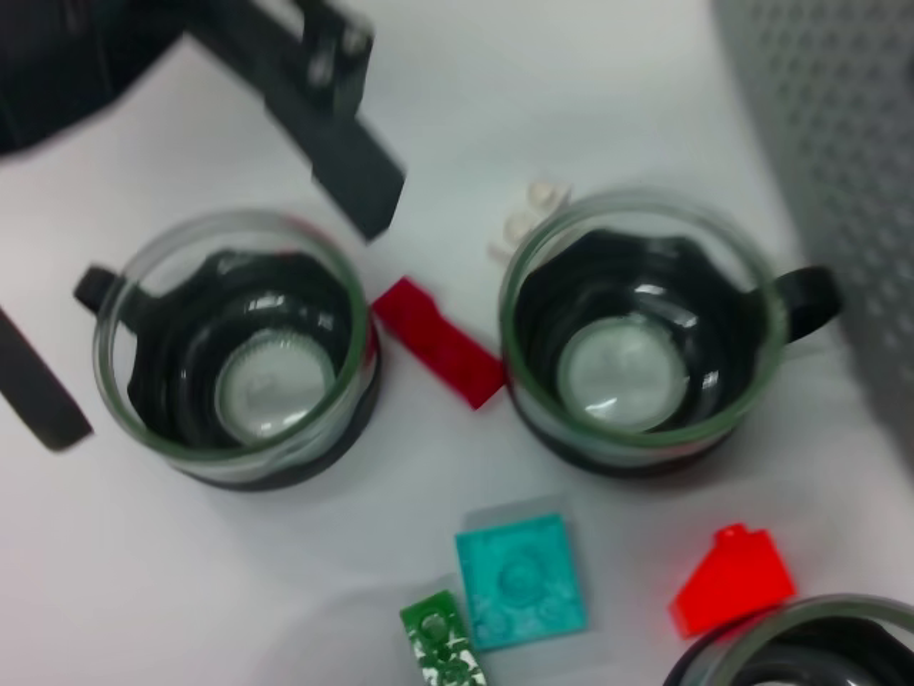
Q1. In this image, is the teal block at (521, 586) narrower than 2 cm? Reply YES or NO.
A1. NO

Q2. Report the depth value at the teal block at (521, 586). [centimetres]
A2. 25.5 cm

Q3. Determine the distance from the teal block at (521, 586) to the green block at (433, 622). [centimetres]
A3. 2.8 cm

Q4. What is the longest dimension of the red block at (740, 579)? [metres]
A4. 0.031 m

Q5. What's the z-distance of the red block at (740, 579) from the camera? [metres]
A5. 0.245 m

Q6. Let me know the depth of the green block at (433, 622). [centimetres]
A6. 25.4 cm

